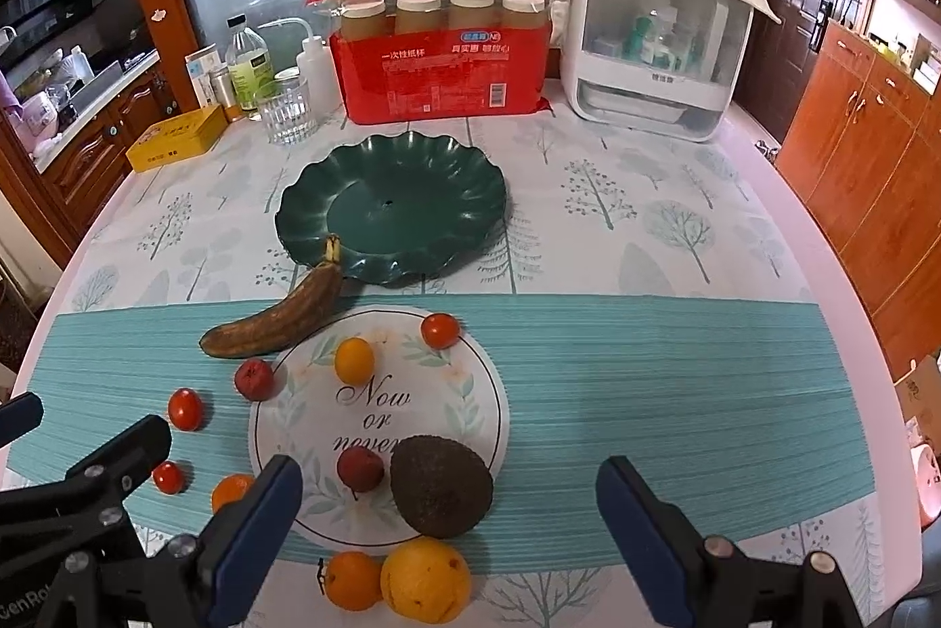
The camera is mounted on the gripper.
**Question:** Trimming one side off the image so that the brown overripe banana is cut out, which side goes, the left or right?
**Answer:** Left.

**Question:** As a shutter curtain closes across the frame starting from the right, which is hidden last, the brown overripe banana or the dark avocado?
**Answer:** The brown overripe banana.

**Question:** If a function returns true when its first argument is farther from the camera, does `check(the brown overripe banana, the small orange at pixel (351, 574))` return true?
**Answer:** Yes.

